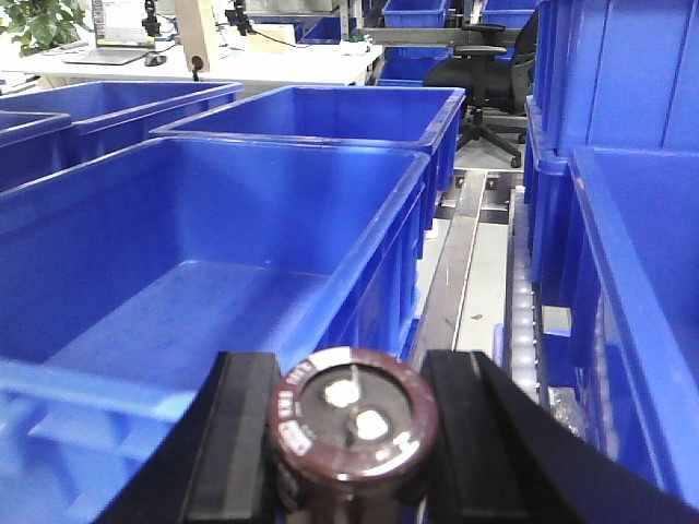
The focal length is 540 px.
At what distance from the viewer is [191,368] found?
0.48 metres

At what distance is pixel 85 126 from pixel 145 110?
0.12 meters

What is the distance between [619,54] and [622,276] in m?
0.29

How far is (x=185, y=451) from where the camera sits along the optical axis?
3.16 inches

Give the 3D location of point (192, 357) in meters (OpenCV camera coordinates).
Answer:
(-0.143, 0.105, 0.496)

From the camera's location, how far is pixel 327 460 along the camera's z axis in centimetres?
7.9

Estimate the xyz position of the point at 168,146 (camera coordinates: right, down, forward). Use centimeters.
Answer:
(-20.4, -10.8, 61.5)

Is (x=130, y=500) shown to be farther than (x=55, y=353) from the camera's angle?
No

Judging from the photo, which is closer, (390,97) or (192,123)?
(192,123)

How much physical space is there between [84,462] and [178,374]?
246 millimetres

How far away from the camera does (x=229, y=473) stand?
77 millimetres

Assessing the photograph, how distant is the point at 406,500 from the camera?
85 mm

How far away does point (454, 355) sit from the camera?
4.25 inches

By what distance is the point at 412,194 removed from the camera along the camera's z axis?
463 millimetres

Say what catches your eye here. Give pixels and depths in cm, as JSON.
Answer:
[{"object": "dark brown can", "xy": [353, 416], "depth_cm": 8.7}, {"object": "blue bin", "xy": [196, 296], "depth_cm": 59.2}, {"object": "roller track", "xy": [522, 296], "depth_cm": 61.0}, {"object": "office chair", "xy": [490, 75], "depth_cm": 267.7}]

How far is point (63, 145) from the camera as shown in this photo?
0.66 metres

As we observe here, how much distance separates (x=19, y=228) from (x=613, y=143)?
514mm

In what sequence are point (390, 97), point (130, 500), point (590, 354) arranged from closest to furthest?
point (130, 500) → point (590, 354) → point (390, 97)
